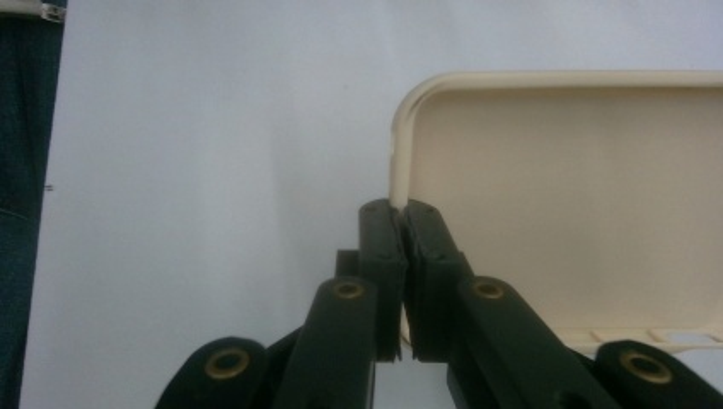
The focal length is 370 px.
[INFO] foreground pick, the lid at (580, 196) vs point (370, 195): the lid at (580, 196)
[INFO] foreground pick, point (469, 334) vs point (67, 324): point (469, 334)
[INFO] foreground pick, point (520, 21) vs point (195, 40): point (195, 40)
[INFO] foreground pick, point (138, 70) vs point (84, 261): point (84, 261)
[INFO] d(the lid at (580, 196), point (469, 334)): 60mm
